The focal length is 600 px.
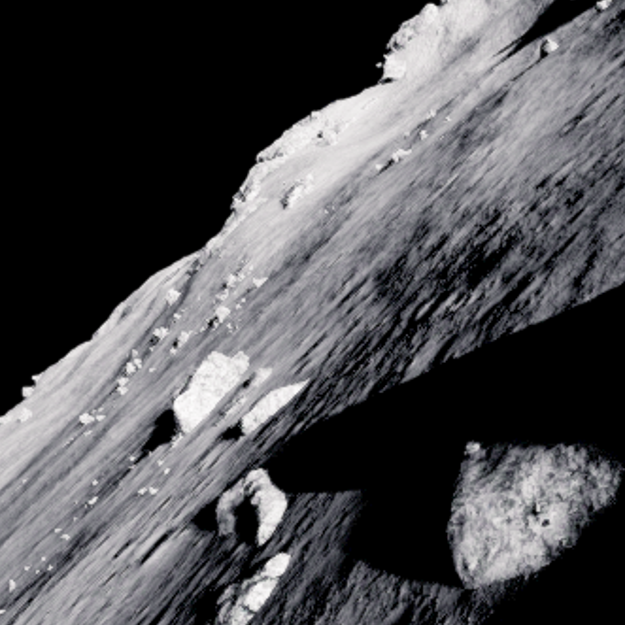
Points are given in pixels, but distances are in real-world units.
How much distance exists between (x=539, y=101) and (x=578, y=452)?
40631mm

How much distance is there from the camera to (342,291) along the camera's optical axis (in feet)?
117

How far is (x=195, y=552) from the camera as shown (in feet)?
53.2

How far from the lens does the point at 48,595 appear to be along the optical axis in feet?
75.7

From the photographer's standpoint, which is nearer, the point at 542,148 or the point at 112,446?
the point at 542,148

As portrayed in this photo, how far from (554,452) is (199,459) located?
19.7 m

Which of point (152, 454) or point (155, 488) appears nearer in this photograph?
point (155, 488)

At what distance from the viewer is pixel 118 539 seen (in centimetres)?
2312

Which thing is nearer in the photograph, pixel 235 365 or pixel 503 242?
pixel 503 242

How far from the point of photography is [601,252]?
42.9ft

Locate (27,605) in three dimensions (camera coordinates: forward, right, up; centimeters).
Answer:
(2401, -1191, -1226)

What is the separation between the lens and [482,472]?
821cm

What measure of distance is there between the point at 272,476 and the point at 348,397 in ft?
11.2

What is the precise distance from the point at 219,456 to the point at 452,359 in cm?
1237

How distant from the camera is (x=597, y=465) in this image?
22.3ft

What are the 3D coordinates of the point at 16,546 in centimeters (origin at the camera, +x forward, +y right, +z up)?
(3818, -1960, -1555)

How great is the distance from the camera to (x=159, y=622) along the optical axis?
13813mm

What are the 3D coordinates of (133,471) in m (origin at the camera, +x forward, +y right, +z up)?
(33.00, -10.11, -9.00)

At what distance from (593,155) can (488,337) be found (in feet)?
37.2

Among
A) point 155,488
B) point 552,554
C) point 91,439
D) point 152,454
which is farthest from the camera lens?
point 91,439

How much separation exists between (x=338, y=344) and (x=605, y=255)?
43.7 ft

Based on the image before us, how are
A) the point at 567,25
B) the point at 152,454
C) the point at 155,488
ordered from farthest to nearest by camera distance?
the point at 567,25
the point at 152,454
the point at 155,488

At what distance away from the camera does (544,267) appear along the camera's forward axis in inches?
589
